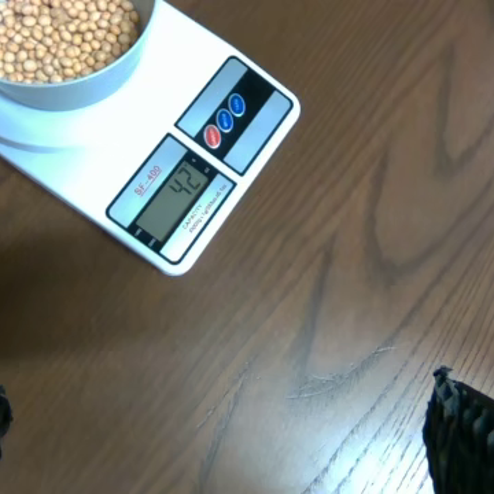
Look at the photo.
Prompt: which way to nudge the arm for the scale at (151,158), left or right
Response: Left.

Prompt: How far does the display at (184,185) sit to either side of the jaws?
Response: Left 23 mm.

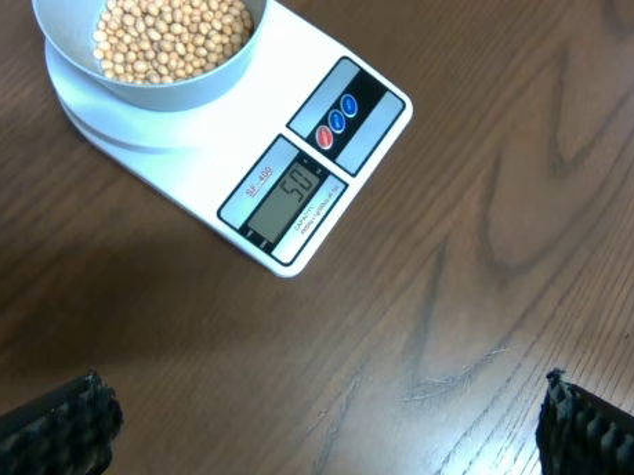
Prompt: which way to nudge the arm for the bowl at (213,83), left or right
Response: Left.

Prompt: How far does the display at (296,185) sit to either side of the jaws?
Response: Left 23 mm.

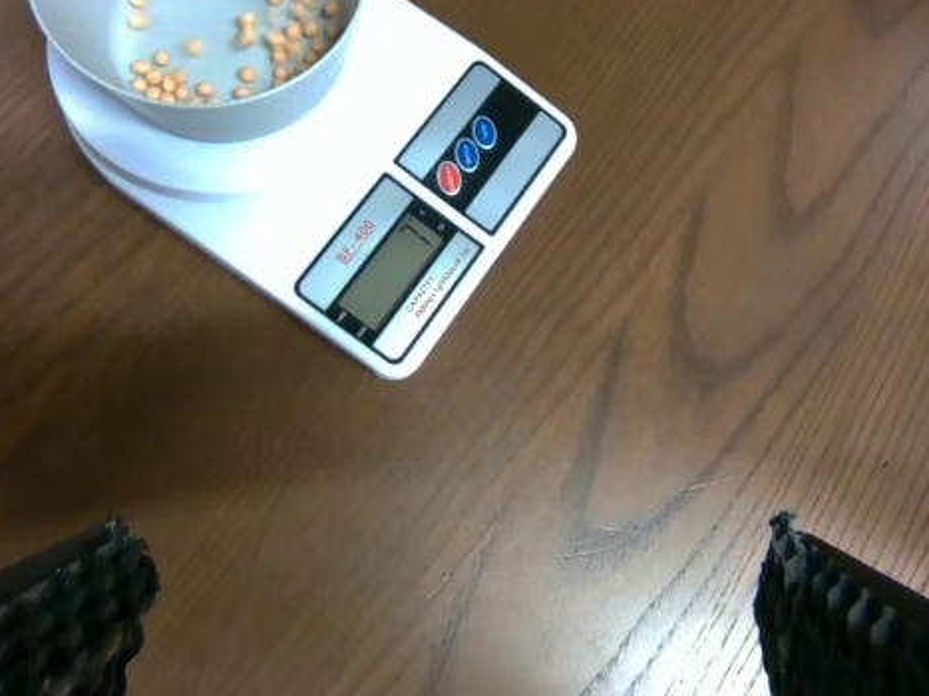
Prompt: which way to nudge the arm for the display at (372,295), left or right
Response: Left.

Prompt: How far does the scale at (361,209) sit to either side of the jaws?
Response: Left 43 mm.

